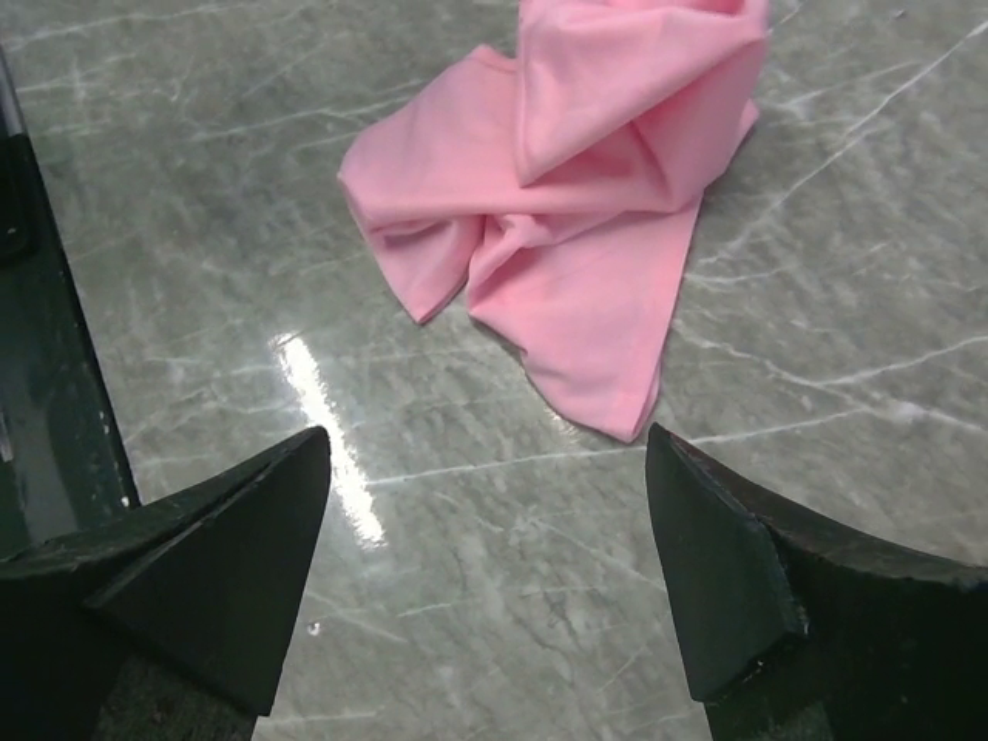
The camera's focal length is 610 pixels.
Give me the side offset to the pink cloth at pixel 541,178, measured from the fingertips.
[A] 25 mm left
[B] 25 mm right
[B]
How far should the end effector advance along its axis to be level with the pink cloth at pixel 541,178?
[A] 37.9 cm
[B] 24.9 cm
[B]
